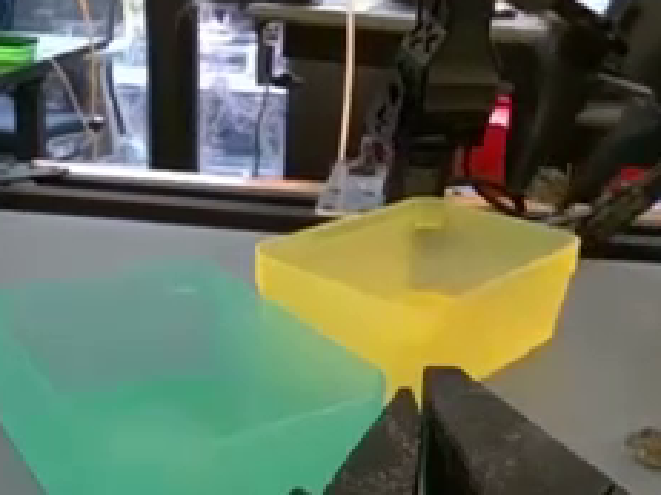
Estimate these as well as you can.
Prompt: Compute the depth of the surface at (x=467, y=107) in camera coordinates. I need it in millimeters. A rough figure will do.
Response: 707

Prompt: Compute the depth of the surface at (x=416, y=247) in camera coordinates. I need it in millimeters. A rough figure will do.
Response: 649

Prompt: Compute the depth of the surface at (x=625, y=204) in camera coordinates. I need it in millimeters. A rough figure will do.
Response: 723

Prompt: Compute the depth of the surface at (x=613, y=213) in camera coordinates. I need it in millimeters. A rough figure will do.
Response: 724

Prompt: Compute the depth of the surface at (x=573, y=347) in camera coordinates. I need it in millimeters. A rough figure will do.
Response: 577

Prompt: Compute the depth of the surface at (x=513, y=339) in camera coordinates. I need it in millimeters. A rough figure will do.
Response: 543

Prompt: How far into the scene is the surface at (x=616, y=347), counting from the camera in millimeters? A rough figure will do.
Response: 581

